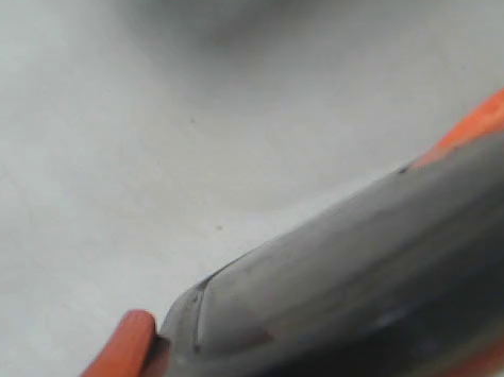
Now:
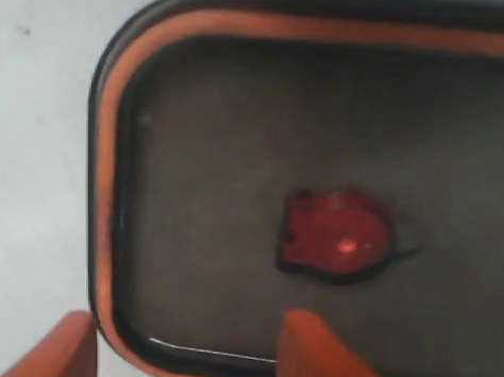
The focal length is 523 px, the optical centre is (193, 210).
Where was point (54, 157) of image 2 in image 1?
out of view
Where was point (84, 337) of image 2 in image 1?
on the gripper
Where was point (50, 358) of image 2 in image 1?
on the gripper
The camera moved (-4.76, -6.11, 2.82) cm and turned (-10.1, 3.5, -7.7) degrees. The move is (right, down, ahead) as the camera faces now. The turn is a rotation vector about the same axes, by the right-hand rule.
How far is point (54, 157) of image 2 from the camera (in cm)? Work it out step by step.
In image 1: out of view, so can't triangulate
Depth ≈ 19.9 cm
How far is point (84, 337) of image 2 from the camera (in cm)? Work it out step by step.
In image 1: it moves with the camera, so can't triangulate
Depth ≈ 10.3 cm
